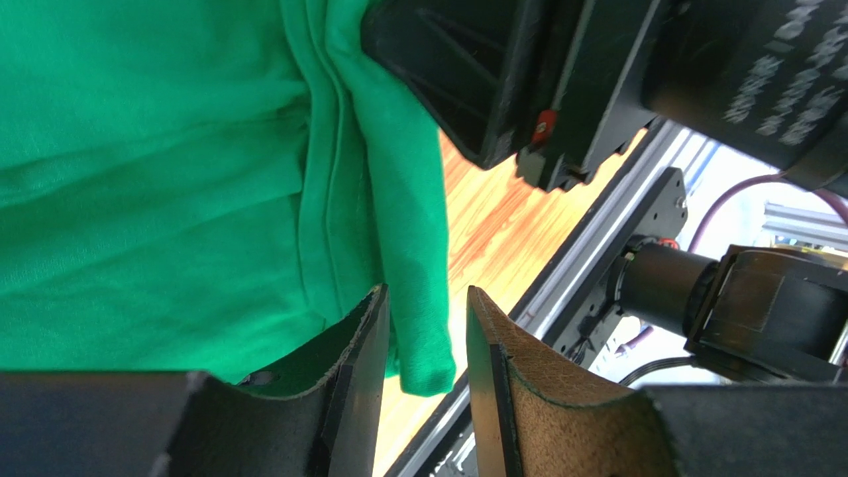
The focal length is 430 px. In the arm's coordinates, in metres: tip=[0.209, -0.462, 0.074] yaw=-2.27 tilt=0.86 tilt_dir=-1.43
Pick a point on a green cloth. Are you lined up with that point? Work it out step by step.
Green cloth: pixel (222, 186)
Spot straight below the gripper: (358, 261)
Error right in the image ~ -0.051 m
Error up in the image ~ 0.037 m
Image right, in the arm's axes = (cos(yaw), sin(yaw)) = (cos(-2.27), sin(-2.27)) = (-0.644, -0.765)
Image up, in the arm's axes = (-sin(yaw), cos(yaw)) = (0.765, -0.644)
Move = error right * image right + error up * image up = -0.051 * (-0.644, -0.765) + 0.037 * (0.765, -0.644) = (0.061, 0.015) m
Target = tip + move = (0.209, -0.462) + (0.061, 0.015) = (0.270, -0.447) m
Distance to move = sqrt(0.061**2 + 0.015**2) = 0.063 m
Lined up (within 0.02 m)? 0.063 >= 0.02, so no
